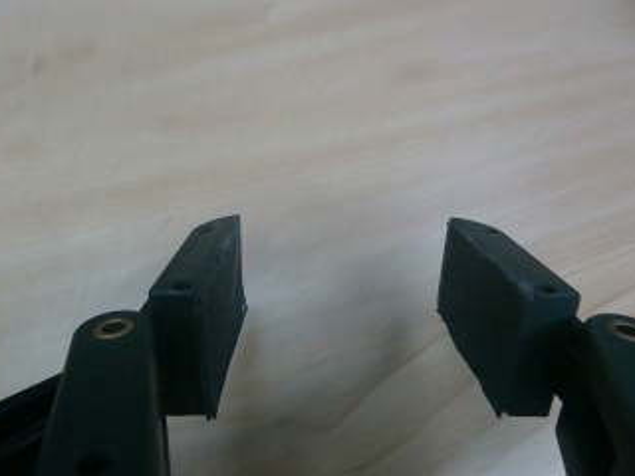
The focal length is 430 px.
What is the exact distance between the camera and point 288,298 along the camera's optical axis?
118mm

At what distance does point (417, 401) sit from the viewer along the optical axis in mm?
106

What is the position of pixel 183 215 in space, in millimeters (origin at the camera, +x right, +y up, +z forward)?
(-41, 7, 129)

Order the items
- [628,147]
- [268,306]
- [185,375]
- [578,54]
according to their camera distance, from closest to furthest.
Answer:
[185,375]
[268,306]
[628,147]
[578,54]

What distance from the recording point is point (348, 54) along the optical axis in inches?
6.52

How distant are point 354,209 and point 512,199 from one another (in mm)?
50

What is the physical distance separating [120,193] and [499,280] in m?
0.111

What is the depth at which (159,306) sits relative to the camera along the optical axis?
6.8 cm

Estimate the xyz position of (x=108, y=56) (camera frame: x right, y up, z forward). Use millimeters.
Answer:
(-80, 70, 161)

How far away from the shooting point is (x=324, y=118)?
0.149m

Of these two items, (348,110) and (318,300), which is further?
(348,110)

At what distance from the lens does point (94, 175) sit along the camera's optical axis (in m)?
0.135

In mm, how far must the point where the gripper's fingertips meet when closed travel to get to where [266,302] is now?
22

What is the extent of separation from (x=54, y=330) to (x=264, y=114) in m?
0.093

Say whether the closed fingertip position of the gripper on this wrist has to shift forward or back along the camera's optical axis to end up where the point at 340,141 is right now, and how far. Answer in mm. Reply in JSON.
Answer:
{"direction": "forward", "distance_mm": 31}

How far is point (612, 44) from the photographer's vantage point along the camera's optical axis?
0.175 metres

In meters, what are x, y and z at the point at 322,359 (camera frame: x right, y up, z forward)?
(0.001, -0.031, 0.110)

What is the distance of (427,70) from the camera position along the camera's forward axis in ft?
0.534

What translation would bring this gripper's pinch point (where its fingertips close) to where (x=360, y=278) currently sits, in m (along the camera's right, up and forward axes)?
(0.006, -0.004, 0.008)

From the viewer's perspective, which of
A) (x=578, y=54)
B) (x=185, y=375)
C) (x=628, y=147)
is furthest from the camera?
(x=578, y=54)

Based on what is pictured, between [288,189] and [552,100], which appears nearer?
[288,189]

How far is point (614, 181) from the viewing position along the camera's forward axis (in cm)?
14.2

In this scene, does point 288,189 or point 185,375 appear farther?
point 288,189

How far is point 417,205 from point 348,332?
4.6 cm

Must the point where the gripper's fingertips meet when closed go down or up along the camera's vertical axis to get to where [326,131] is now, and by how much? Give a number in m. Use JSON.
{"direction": "up", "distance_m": 0.044}

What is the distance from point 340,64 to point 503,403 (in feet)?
0.428

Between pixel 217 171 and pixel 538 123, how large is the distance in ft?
0.367
